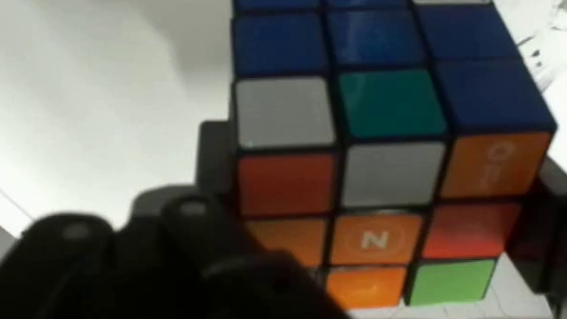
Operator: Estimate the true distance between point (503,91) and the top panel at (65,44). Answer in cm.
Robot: approx 14.1 cm
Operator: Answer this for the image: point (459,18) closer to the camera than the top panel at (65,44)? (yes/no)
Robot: Yes
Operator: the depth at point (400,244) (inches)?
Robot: Roughly 6.0 in.
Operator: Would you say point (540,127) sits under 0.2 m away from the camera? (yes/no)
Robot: Yes
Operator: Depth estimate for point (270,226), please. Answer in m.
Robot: It's about 0.143 m away.
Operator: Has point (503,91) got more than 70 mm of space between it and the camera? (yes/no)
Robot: Yes
